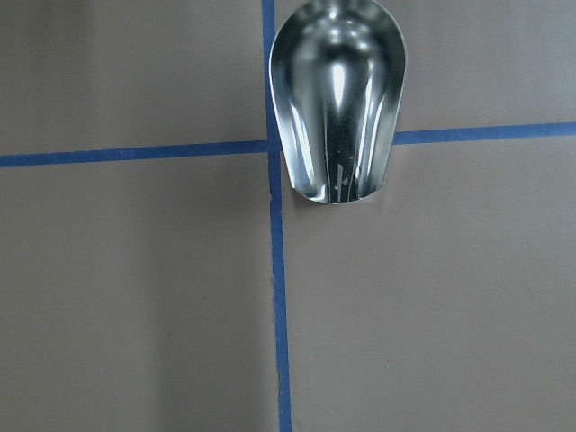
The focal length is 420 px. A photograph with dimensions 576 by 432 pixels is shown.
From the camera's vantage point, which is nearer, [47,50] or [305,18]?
[305,18]

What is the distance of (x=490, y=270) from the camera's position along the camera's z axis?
0.329 metres

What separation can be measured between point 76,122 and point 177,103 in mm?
88

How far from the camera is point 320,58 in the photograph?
0.983 feet

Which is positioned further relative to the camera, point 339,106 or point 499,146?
point 499,146

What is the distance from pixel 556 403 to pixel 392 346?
135 mm

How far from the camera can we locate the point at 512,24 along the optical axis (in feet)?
1.074

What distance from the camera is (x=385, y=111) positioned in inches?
11.80

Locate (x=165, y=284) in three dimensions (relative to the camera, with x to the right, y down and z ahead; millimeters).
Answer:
(-103, 58, 345)

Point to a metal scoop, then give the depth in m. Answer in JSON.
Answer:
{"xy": [337, 99], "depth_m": 0.303}

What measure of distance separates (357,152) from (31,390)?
0.336 meters

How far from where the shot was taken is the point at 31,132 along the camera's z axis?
0.352 metres

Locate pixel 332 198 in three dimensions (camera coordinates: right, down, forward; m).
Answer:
(0.034, -0.013, 0.322)

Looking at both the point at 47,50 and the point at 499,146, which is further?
the point at 47,50

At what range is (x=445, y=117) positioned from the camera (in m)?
0.331

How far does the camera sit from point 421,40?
0.332 meters

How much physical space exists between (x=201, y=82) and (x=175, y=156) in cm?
6.5

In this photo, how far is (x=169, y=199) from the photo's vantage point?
0.345 meters
